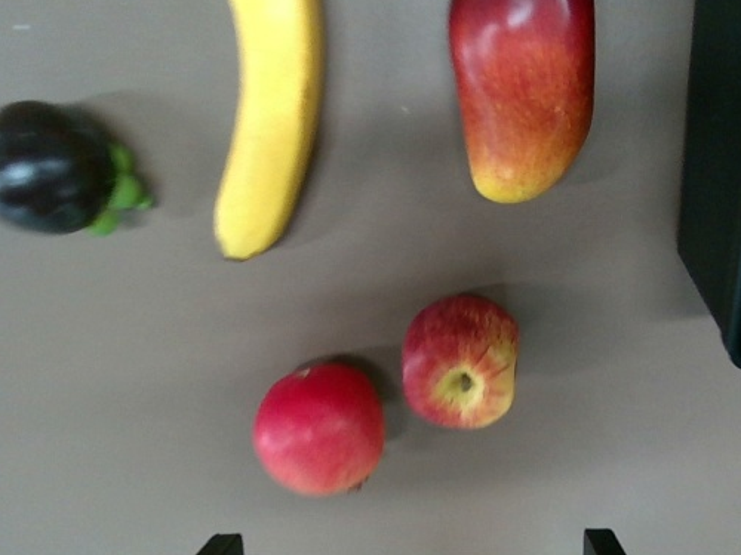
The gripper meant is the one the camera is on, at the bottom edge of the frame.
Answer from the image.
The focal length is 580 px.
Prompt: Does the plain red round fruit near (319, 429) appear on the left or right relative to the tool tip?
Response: It's left for the plain red round fruit near (319, 429).

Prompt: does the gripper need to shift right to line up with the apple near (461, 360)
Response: yep

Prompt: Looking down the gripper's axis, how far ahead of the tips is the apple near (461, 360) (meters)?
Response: Approximately 0.137 meters.

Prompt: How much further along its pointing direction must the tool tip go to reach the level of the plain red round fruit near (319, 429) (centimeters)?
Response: It's 15.9 centimeters.

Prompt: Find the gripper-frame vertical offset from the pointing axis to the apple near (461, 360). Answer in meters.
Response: The TCP, moving up or down in the gripper frame to center on the apple near (461, 360), needs to go 0.033 meters up.

